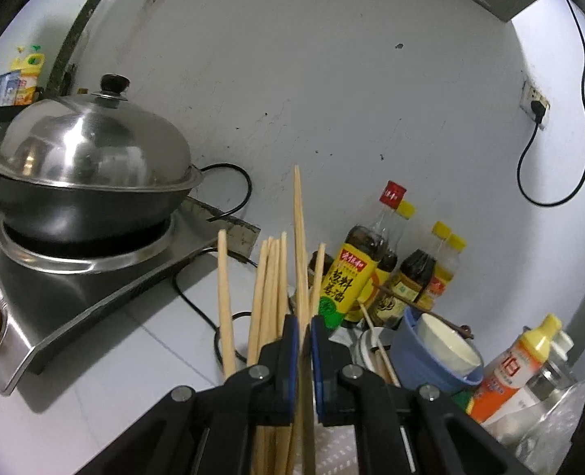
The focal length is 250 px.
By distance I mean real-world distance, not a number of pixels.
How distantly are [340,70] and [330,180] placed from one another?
8.74 inches

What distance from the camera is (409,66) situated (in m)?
0.36

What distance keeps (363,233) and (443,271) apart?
0.20 meters

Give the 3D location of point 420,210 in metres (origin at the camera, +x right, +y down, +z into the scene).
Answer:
(0.241, -0.055, 0.428)

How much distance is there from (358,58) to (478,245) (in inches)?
17.41

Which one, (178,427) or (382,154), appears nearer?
(178,427)

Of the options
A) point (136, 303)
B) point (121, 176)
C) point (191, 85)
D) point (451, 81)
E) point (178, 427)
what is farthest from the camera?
point (191, 85)

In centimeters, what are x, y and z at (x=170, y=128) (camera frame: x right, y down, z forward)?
(-15.5, -14.0, 26.9)

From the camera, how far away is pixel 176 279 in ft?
1.20

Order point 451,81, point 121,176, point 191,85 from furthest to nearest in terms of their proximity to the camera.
point 191,85 → point 451,81 → point 121,176

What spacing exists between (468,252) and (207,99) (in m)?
0.63

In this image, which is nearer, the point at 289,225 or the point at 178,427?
the point at 178,427

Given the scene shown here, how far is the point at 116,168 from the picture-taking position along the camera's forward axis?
184 millimetres

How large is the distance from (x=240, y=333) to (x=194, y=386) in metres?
0.12

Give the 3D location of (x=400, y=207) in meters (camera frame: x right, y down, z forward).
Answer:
(0.176, -0.052, 0.382)

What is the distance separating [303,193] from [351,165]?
10.4cm

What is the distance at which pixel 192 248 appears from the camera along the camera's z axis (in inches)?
12.66

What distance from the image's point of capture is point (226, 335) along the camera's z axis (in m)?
0.12

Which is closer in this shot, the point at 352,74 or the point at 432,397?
the point at 432,397

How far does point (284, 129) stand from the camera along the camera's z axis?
1.452 feet

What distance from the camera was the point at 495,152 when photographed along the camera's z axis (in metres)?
0.36

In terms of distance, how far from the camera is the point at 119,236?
0.21 m

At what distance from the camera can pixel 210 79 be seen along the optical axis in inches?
17.20
